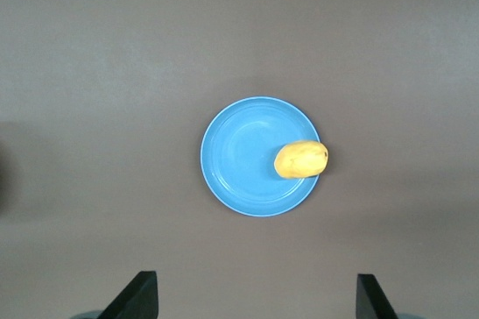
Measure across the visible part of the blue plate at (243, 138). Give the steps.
Actual span ≈ 20.0 cm
Edges: (256, 216), (262, 97)
Span in pixels = √((262 − 256)² + (216 − 97)²) = 119 px
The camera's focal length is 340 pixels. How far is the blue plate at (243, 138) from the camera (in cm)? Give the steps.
Depth = focal length × actual span / span in pixels = 340 × 20.0 / 119 = 57.1 cm
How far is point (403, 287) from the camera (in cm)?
61.4
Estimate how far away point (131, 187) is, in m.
0.585
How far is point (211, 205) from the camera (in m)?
0.591
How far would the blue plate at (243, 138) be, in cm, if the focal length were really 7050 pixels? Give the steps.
Depth = focal length × actual span / span in pixels = 7050 × 20.0 / 119 = 1184.9 cm
